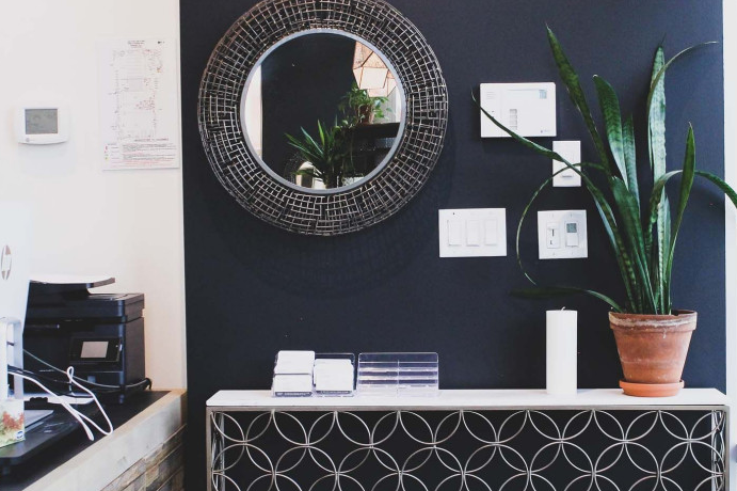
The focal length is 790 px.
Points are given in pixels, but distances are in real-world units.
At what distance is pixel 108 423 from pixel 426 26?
1.39 meters

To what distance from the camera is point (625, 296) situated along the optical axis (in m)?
2.30

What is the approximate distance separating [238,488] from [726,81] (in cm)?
182

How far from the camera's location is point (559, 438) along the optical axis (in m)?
2.21

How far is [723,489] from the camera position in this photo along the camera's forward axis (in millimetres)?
2130

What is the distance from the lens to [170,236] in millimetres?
2430

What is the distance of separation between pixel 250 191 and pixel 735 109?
4.79ft

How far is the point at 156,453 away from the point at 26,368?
1.41ft

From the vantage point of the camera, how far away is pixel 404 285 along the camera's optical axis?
2.35 meters

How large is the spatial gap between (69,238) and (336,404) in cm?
98

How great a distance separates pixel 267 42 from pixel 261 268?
67 centimetres

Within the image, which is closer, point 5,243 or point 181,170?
point 5,243

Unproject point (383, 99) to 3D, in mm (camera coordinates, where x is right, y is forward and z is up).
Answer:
(44, 2306, 428)

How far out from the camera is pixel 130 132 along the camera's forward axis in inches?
95.1

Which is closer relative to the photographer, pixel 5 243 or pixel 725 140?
pixel 5 243

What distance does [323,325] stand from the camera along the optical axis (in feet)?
7.78

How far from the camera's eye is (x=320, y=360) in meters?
2.29

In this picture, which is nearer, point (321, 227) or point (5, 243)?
point (5, 243)

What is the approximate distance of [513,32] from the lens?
230 cm

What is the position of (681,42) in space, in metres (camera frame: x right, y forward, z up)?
(0.92, 2.26, 0.60)

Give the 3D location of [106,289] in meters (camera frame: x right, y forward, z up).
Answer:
(-0.80, 2.47, -0.13)
